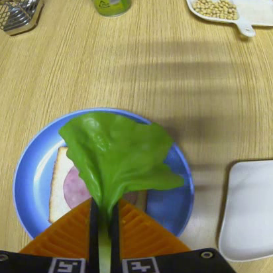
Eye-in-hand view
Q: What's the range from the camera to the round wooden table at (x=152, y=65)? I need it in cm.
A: ~27.4 centimeters
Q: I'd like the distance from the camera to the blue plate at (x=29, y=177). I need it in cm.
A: ~24.7 centimeters
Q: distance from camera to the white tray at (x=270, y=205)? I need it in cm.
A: ~20.8 centimeters
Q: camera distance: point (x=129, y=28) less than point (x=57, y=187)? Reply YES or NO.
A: NO
